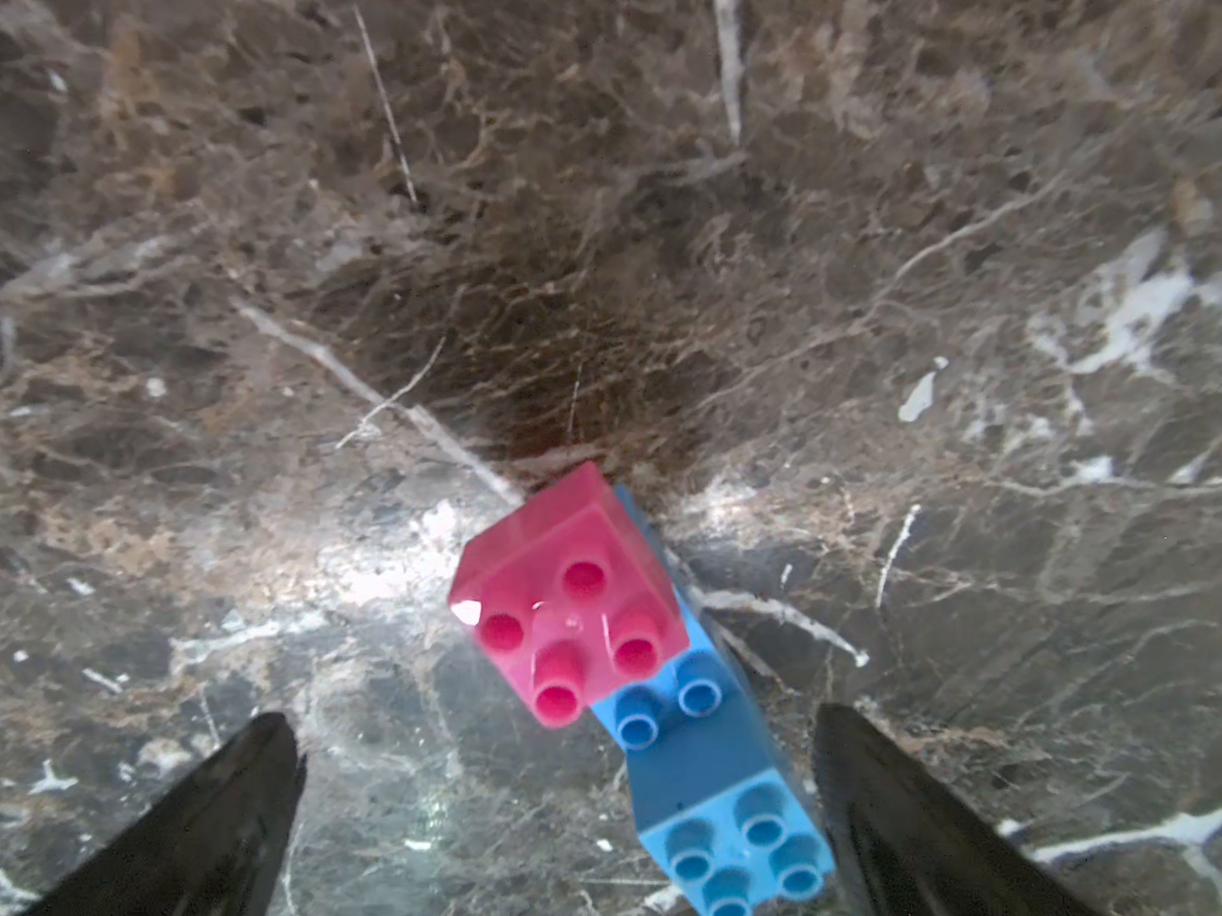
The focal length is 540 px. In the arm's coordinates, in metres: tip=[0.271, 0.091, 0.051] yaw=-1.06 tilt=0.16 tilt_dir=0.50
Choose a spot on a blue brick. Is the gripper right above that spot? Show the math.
Blue brick: at (720, 813)
Where the gripper would land: (557, 738)
Error right in the picture ≈ 0.034 m
Error up in the picture ≈ -0.025 m
Picture right, in the arm's axes = (cos(yaw), sin(yaw)) = (cos(-1.06), sin(-1.06)) = (0.489, -0.872)
Picture up, in the arm's axes = (-sin(yaw), cos(yaw)) = (0.872, 0.489)
Move = error right * picture right + error up * picture up = 0.034 * (0.489, -0.872) + (-0.025) * (0.872, 0.489) = (-0.005, -0.042) m
Target = tip + move = (0.271, 0.091) + (-0.005, -0.042) = (0.266, 0.049) m
Length of the move = sqrt((-0.005)^2 + (-0.042)^2) = 0.042 m
Lined up (within 0.02 m)? 0.042 >= 0.02, so no
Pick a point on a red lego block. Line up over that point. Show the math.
Red lego block: at (565, 604)
Where the gripper would land: (557, 738)
Error right in the picture ≈ 0.002 m
Error up in the picture ≈ 0.024 m
Picture right, in the arm's axes = (cos(yaw), sin(yaw)) = (cos(-1.06), sin(-1.06)) = (0.489, -0.872)
Picture up, in the arm's axes = (-sin(yaw), cos(yaw)) = (0.872, 0.489)
Move = error right * picture right + error up * picture up = 0.002 * (0.489, -0.872) + 0.024 * (0.872, 0.489) = (0.022, 0.010) m
Target = tip + move = (0.271, 0.091) + (0.022, 0.010) = (0.293, 0.101) m
Length of the move = sqrt(0.022^2 + 0.010^2) = 0.024 m
Lined up already (within 0.02 m)? 0.024 >= 0.02, so no
